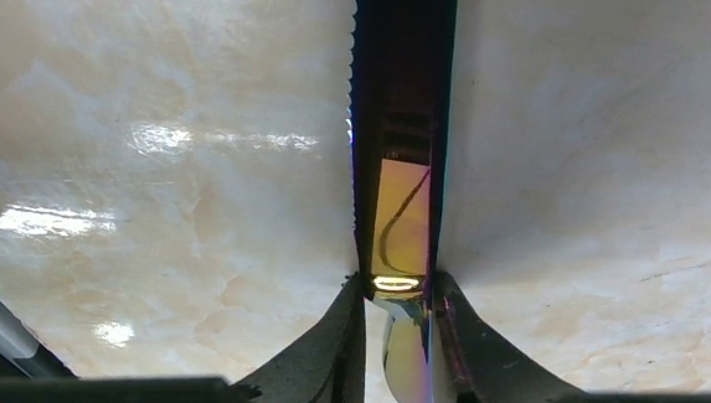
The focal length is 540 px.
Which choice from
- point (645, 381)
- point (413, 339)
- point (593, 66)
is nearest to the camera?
point (593, 66)

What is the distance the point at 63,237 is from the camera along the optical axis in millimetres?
136

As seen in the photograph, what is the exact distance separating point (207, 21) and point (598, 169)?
80 millimetres

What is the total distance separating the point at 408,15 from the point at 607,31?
0.104 feet

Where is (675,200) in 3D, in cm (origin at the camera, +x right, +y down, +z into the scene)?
(7.2, 0.0, 11.5)

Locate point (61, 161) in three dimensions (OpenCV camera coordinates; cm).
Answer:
(-5.9, -0.8, 11.4)

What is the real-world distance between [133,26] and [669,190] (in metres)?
0.110

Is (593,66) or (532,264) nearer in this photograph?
(593,66)

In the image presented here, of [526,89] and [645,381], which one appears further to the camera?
[645,381]

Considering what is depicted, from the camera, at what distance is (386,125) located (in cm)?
10.0

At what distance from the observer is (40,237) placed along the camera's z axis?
13.6 cm

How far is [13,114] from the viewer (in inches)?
4.09

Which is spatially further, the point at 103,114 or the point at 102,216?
the point at 102,216

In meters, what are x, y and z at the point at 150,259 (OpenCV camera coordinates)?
(-0.053, 0.015, 0.143)

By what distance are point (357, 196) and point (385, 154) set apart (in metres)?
0.014

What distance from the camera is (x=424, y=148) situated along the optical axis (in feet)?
0.341

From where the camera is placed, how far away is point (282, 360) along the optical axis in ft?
0.289

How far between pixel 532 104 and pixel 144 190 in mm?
83

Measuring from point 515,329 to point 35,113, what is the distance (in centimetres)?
14.2

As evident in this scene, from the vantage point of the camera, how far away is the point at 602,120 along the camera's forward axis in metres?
0.098

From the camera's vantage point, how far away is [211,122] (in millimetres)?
103

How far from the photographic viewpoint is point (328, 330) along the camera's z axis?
10.2cm

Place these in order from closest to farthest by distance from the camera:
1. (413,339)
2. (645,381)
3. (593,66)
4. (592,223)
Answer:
(593,66) → (592,223) → (413,339) → (645,381)
